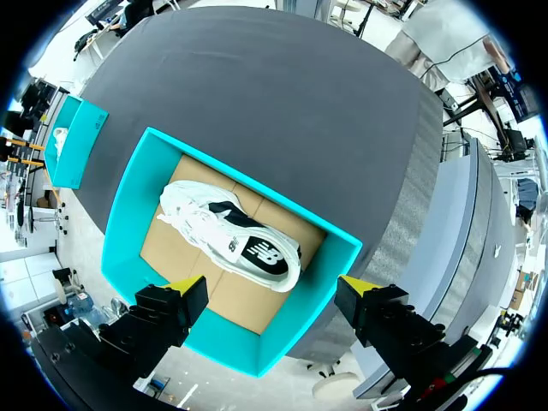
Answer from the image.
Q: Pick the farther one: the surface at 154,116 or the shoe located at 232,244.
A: surface at 154,116
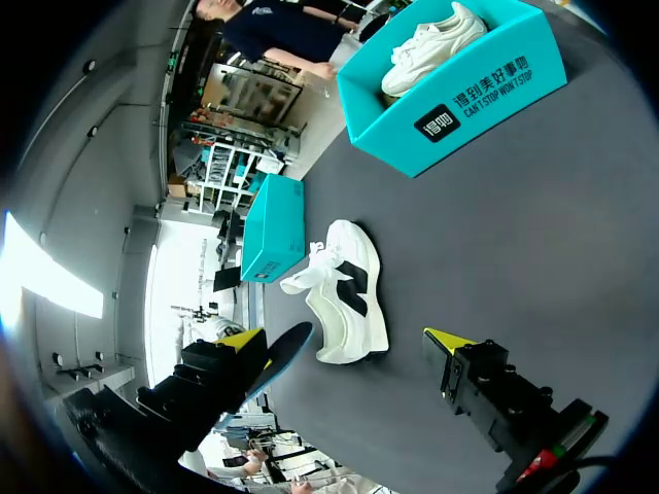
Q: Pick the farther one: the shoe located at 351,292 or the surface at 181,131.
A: surface at 181,131
